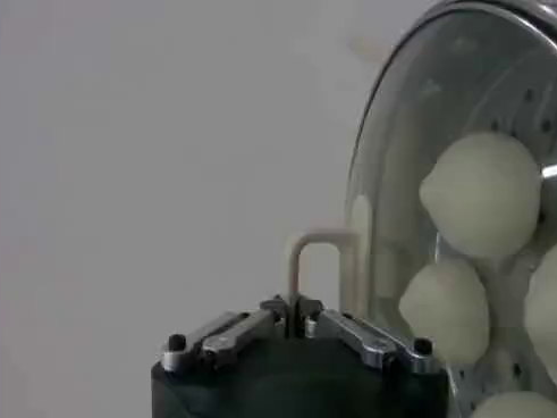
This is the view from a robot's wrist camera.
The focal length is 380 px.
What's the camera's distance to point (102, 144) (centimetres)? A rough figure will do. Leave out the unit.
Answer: 53
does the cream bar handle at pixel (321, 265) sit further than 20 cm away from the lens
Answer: yes
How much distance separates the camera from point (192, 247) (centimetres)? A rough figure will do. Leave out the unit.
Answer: 52
